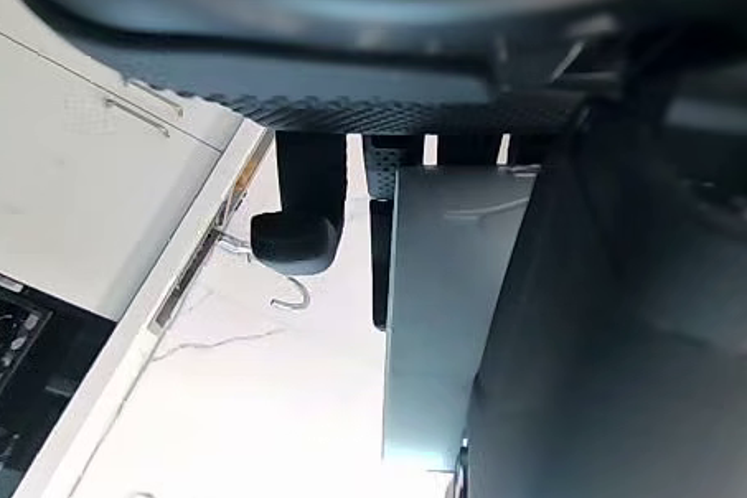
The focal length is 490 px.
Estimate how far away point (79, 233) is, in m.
0.97
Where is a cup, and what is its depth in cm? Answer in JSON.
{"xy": [439, 315], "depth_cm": 10.8}
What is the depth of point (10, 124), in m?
0.95
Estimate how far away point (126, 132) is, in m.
1.03
